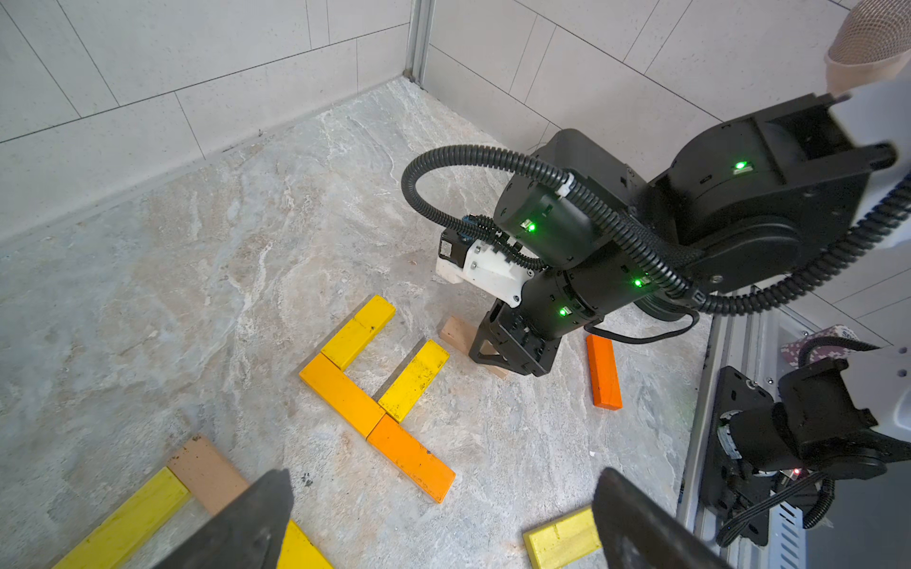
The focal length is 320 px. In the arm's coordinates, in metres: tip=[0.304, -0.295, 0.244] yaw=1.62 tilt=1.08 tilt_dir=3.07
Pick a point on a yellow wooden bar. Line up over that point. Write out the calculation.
Yellow wooden bar: pixel (362, 328)
Going straight down, the gripper lands at: (387, 512)
Offset right in the image ≈ -0.043 m
Offset up in the image ≈ 0.159 m
Image right, in the arm's axes = (cos(yaw), sin(yaw)) = (cos(1.62), sin(1.62)) = (-0.049, 0.999)
Image up, in the arm's axes = (-sin(yaw), cos(yaw)) = (-0.999, -0.049)
Move = offset right × image right + offset up × image up = -0.043 × (-0.049, 0.999) + 0.159 × (-0.999, -0.049) = (-0.157, -0.051) m
New position = tip + move = (0.304, -0.295) + (-0.157, -0.051) = (0.147, -0.346) m
Length of the move = √((-0.157)² + (-0.051)²) = 0.165 m
Lined up before moving (within 0.02 m)? 0.165 ≥ 0.02, so no
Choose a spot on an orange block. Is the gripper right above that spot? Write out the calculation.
Orange block: pixel (425, 469)
Going straight down, the gripper lands at: (387, 512)
Offset right in the image ≈ 0.032 m
Offset up in the image ≈ 0.031 m
Image right, in the arm's axes = (cos(yaw), sin(yaw)) = (cos(1.62), sin(1.62)) = (-0.049, 0.999)
Image up, in the arm's axes = (-sin(yaw), cos(yaw)) = (-0.999, -0.049)
Move = offset right × image right + offset up × image up = 0.032 × (-0.049, 0.999) + 0.031 × (-0.999, -0.049) = (-0.033, 0.030) m
New position = tip + move = (0.304, -0.295) + (-0.033, 0.030) = (0.271, -0.265) m
Length of the move = √((-0.033)² + 0.030²) = 0.045 m
Lined up (within 0.02 m)? 0.045 ≥ 0.02, so no
